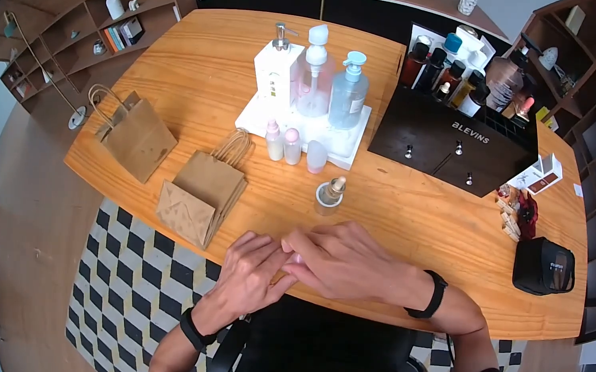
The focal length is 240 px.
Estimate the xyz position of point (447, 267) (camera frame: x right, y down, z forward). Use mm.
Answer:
(287, 160, 387)

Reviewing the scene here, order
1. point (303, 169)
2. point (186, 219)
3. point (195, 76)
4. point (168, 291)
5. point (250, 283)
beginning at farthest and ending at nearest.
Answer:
point (168, 291), point (195, 76), point (303, 169), point (186, 219), point (250, 283)

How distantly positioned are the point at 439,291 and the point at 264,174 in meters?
0.36

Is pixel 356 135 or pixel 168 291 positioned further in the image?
pixel 168 291

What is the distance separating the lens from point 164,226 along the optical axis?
0.42 meters

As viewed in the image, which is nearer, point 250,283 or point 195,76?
point 250,283

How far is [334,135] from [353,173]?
8.5 cm

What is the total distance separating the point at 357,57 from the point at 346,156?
0.612 feet

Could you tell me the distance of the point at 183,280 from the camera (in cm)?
106.8

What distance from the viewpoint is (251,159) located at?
1.574ft

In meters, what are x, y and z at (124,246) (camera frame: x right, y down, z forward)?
(-1.014, 0.342, 1.121)

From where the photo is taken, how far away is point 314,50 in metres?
0.37

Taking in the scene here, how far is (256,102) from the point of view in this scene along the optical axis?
0.50m

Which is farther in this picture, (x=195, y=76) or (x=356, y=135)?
(x=195, y=76)

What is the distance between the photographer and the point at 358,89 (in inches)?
16.38

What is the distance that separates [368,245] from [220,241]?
26.8 cm

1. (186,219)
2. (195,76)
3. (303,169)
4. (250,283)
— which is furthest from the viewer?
(195,76)

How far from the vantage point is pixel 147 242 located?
44.62 inches

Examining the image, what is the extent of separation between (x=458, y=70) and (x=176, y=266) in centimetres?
133.0

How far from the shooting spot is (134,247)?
1125 mm

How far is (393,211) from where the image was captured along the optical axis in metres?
0.43

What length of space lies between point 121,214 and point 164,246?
0.37 metres

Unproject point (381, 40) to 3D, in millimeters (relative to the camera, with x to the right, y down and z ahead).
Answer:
(275, -495, 683)
